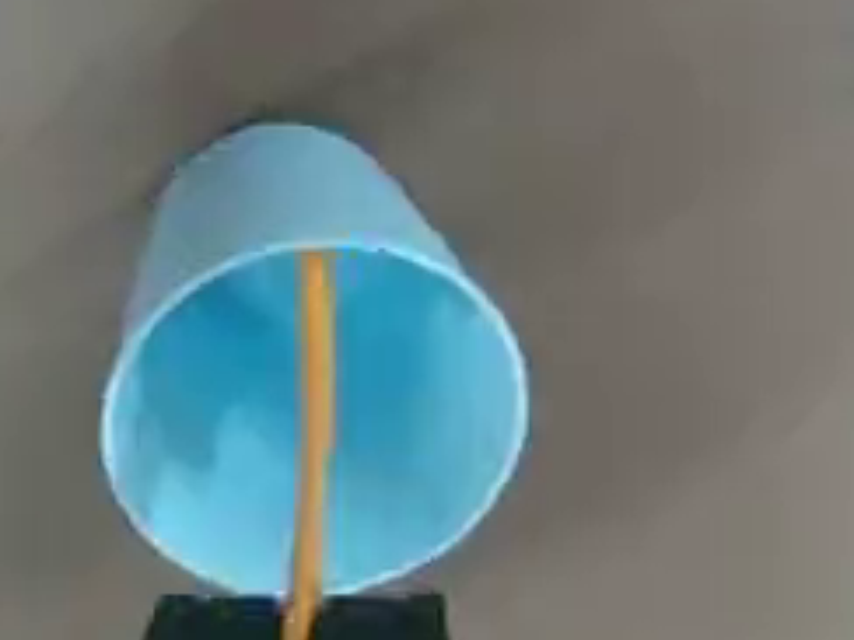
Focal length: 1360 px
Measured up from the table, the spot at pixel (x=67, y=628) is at 0.0 inches.
